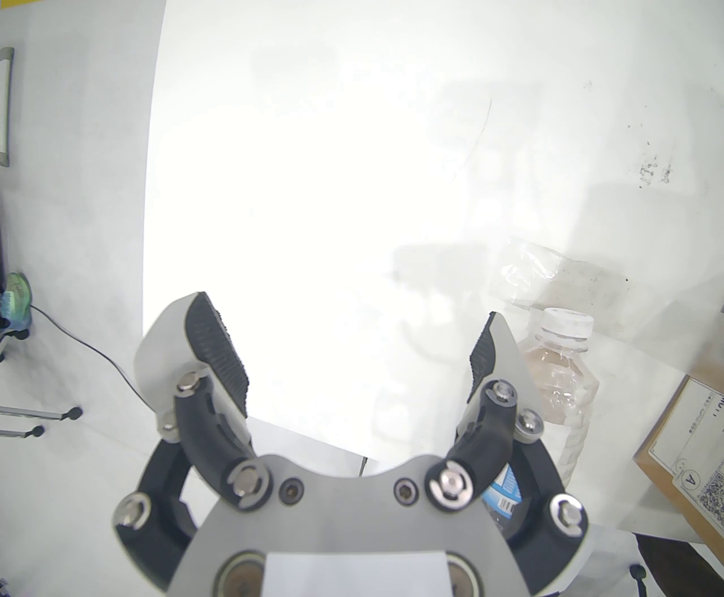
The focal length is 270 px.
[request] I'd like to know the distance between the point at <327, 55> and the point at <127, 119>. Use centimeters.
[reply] Around 116.2 centimeters, point to point.
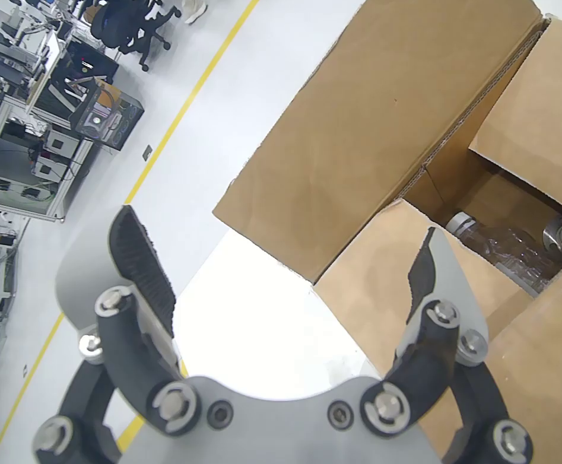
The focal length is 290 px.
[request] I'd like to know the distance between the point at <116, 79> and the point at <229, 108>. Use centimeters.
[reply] Around 225.9 centimeters, point to point.
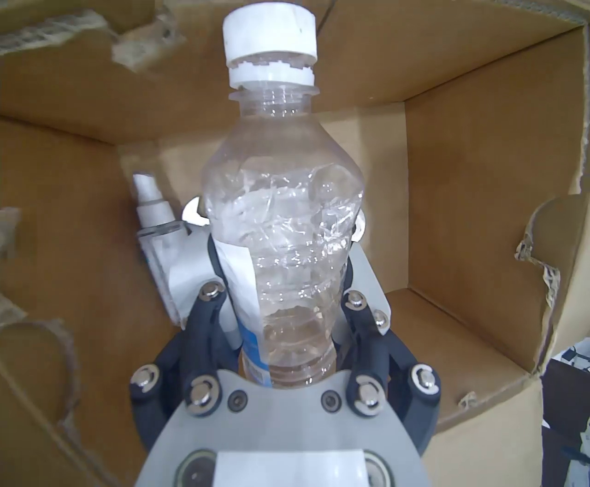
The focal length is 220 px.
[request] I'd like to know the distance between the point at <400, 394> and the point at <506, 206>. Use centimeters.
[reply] Around 18.1 centimeters, point to point.
